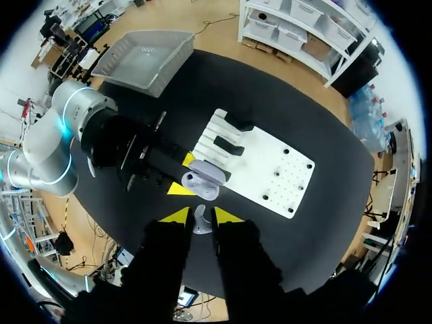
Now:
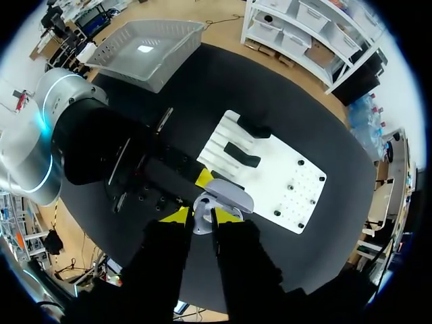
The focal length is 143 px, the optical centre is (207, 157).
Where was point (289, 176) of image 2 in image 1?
[276, 164]
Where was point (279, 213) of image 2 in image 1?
[267, 197]
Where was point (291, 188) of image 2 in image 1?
[278, 175]
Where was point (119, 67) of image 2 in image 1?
[122, 76]
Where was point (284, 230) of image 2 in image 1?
[273, 214]
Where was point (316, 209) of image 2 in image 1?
[305, 195]
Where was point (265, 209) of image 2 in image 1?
[253, 193]
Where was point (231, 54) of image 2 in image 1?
[220, 58]
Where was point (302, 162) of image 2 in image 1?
[287, 151]
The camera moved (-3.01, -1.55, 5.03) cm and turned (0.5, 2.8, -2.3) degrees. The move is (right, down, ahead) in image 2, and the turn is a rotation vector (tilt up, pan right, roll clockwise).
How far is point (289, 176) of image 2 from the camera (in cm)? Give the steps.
In image 1: (276, 164)
Lens distortion: too large to triangulate
Depth ≈ 26.5 cm
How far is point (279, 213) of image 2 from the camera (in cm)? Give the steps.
In image 1: (267, 197)
Lens distortion: too large to triangulate
Depth ≈ 25.0 cm
